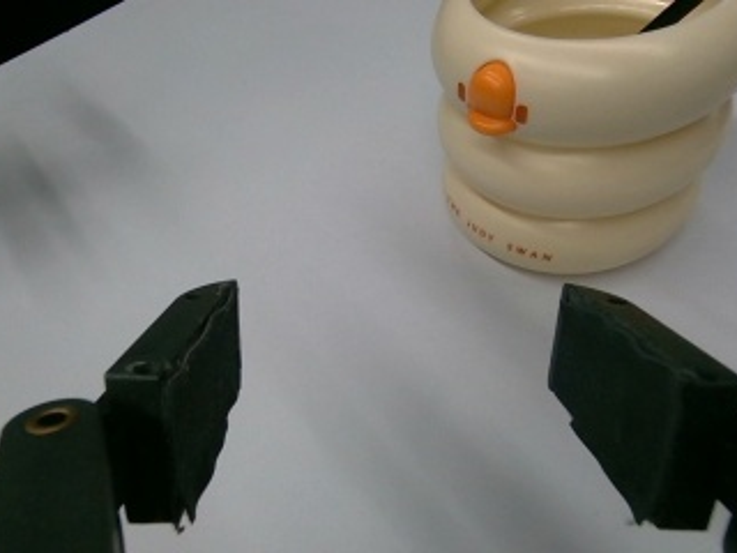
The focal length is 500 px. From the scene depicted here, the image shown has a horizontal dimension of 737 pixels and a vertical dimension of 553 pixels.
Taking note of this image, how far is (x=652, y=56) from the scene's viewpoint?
13.9 cm

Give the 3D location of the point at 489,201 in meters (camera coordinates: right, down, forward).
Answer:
(0.047, -0.029, 0.199)

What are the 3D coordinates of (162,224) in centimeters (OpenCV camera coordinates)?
(-11.8, -3.0, 28.0)

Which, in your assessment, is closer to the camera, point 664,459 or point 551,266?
point 664,459

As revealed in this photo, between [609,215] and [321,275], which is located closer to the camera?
[609,215]

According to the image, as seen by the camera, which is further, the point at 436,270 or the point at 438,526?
the point at 436,270

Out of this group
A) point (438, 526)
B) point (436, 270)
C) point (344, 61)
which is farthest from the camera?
point (344, 61)

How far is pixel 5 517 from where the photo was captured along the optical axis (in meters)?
0.05

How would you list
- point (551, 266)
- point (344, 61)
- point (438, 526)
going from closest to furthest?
point (438, 526) < point (551, 266) < point (344, 61)

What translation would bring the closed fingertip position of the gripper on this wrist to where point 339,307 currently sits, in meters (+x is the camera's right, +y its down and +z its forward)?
(-0.017, 0.007, 0.110)

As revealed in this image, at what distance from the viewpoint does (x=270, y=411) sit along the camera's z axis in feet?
0.65

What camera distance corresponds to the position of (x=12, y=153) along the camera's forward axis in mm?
364

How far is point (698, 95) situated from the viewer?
0.15 meters

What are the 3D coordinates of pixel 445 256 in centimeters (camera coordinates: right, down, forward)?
(3.4, -0.9, 22.7)

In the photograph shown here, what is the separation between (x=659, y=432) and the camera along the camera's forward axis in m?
0.07

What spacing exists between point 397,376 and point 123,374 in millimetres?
141

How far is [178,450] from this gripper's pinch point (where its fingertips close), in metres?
0.06

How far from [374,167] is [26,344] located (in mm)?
202

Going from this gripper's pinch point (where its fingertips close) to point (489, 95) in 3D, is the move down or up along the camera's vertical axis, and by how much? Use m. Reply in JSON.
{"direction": "up", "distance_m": 0.060}

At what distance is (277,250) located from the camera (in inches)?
9.84

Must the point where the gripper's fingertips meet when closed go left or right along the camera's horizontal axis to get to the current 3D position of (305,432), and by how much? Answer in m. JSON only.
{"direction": "left", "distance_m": 0.028}

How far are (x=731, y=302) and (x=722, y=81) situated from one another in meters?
0.09

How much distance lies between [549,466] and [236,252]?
172 mm

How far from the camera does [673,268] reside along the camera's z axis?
0.663 feet

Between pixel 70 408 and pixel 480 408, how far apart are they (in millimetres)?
146

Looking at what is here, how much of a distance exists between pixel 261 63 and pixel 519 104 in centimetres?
27.1

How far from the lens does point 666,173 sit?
16.5 cm
